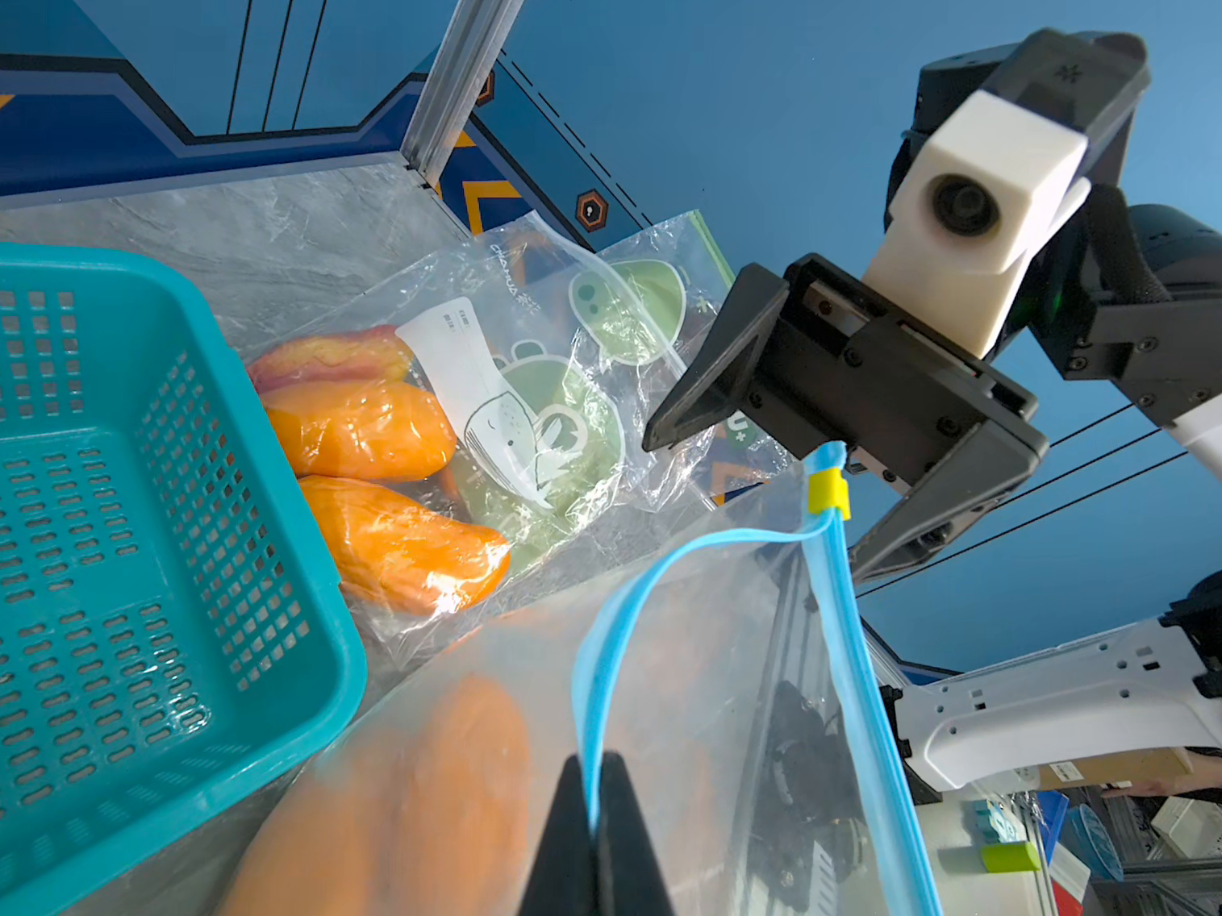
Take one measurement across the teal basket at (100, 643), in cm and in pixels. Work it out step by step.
Real span ≈ 27.0 cm
Edges: (102, 251), (102, 884)
Apparent span = 884 - 251 = 633 px
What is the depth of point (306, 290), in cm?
48.4
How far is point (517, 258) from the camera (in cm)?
47.2
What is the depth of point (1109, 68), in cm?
13.2
